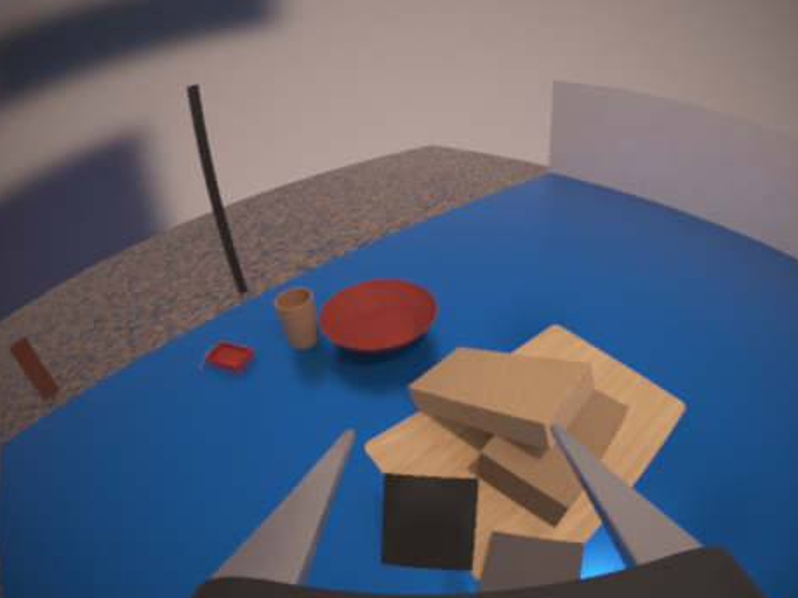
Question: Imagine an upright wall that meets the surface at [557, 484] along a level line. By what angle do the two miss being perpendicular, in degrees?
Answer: 0°

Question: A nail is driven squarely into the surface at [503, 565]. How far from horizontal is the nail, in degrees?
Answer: 90°

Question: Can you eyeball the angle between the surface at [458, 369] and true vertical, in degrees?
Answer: 66°

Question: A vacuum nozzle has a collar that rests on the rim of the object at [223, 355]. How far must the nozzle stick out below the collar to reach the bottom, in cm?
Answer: 0.9 centimetres

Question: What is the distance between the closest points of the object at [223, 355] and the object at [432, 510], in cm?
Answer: 29.0 centimetres

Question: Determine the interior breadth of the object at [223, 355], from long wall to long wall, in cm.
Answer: 3.6 centimetres

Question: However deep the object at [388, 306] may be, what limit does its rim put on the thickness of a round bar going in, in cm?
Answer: 16.4 centimetres

